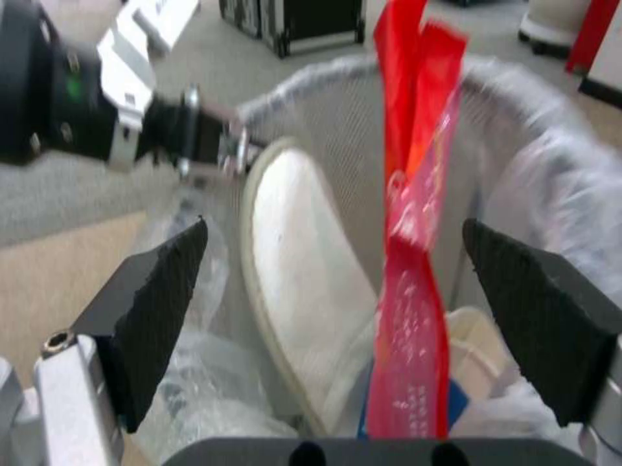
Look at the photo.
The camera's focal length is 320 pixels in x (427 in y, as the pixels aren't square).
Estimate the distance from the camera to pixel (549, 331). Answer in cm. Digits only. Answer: 8.3
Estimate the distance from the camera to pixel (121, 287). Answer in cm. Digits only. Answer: 7.9
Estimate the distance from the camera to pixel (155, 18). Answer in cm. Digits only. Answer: 16.2
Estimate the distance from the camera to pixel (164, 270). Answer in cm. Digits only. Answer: 8.9
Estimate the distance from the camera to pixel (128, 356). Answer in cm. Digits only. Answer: 7.0
